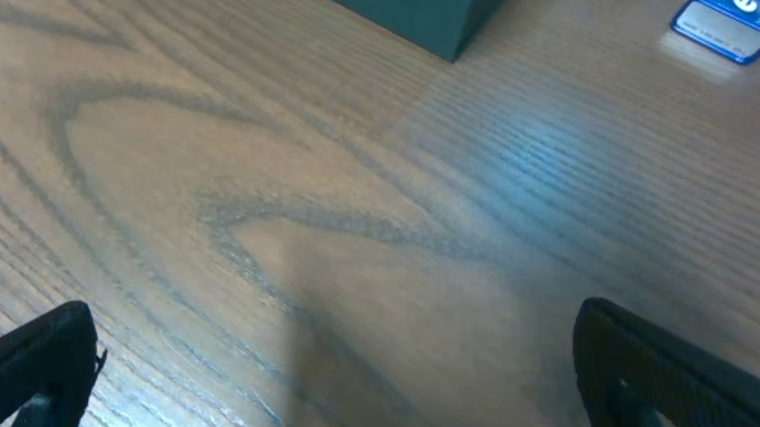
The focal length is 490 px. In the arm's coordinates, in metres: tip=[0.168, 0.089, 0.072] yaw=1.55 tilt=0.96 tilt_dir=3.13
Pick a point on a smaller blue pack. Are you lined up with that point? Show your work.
Smaller blue pack: at (737, 11)
Going straight down, the gripper lands at: (329, 387)
Gap right in the picture ≈ 0.186 m
Gap up in the picture ≈ 0.156 m
Picture right, in the arm's axes = (cos(yaw), sin(yaw)) = (cos(1.55), sin(1.55)) = (0.021, 1.000)
Picture up, in the arm's axes = (-sin(yaw), cos(yaw)) = (-1.000, 0.021)
Move = gap right × picture right + gap up × picture up = 0.186 × (0.021, 1.000) + 0.156 × (-1.000, 0.021) = (-0.152, 0.189) m
New position = tip + move = (0.168, 0.089) + (-0.152, 0.189) = (0.016, 0.278) m
Distance to move = √((-0.152)² + 0.189²) = 0.243 m
Lined up (within 0.02 m)? 0.243 ≥ 0.02, so no
